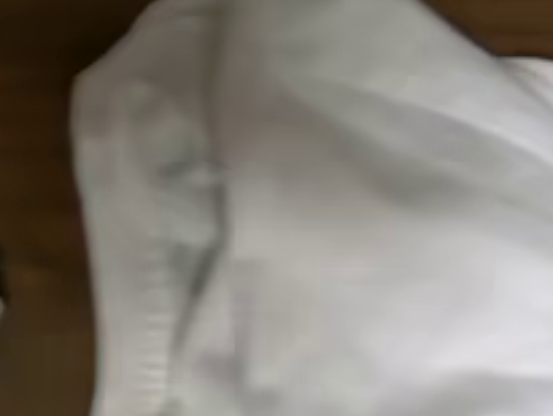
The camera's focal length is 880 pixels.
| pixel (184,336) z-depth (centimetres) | 25.9 |
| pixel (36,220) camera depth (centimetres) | 26.1 |
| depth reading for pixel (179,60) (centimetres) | 27.7 |
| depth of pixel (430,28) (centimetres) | 28.0 |
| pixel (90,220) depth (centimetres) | 26.1 |
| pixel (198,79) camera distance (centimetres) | 27.6 |
